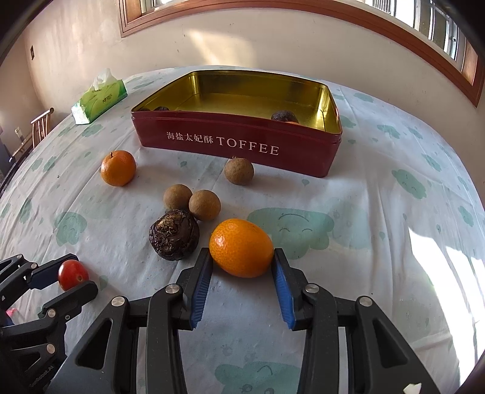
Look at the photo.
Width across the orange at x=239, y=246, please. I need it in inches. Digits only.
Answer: 1.5
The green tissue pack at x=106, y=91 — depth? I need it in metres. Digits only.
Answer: 0.290
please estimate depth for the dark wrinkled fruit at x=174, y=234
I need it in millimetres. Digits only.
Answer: 116
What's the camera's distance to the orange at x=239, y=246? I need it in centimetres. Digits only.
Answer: 10.2
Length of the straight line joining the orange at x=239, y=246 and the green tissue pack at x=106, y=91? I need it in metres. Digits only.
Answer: 0.471
